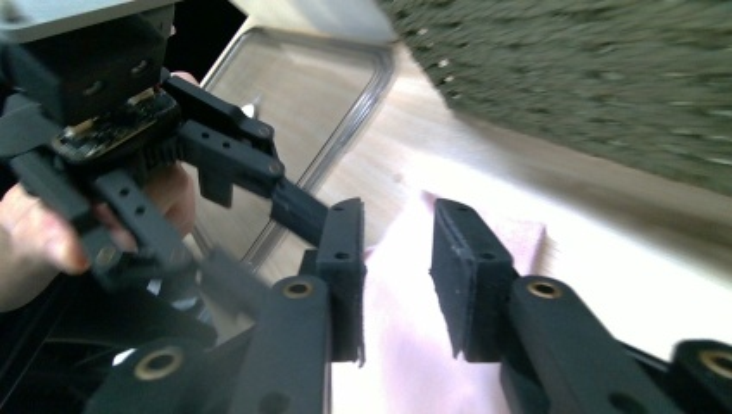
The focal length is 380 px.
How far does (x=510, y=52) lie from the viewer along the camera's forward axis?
0.131 metres

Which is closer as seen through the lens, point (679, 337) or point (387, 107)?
point (679, 337)

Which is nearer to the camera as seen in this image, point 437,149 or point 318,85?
point 437,149

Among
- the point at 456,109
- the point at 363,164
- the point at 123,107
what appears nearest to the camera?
the point at 123,107

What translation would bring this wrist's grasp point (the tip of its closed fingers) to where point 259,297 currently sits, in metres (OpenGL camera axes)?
(-0.046, -0.026, -0.019)

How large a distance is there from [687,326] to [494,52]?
0.109m

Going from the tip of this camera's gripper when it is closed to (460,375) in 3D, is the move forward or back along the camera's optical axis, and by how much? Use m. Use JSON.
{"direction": "forward", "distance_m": 0.024}

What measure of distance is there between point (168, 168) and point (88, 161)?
45 mm

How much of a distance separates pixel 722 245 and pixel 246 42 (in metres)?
0.477

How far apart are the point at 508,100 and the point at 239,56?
38.5cm

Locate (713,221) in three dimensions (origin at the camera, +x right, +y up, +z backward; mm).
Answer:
(112, -5, -119)

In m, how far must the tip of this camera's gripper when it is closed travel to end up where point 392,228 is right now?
0.080

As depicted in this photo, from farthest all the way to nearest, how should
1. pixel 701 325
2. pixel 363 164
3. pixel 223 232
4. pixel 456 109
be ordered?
pixel 223 232, pixel 363 164, pixel 456 109, pixel 701 325

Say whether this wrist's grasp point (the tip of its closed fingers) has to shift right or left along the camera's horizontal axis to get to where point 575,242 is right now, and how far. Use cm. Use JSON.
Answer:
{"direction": "right", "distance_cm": 7.1}

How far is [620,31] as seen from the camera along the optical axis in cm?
9.4

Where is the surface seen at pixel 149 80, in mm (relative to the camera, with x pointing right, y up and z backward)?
(-93, 54, -160)

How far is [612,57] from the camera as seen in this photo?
103 mm

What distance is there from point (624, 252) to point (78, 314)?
1.639 feet

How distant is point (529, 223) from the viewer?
15.5cm

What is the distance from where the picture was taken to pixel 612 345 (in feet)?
0.177

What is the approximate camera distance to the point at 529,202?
0.522ft

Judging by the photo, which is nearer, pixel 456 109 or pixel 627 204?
pixel 627 204

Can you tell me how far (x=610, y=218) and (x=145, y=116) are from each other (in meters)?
0.190

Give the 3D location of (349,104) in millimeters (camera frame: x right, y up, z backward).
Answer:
(-11, 72, -266)

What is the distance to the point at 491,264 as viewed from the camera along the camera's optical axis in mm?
70

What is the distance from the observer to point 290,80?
338 millimetres

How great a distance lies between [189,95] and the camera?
17.5 centimetres
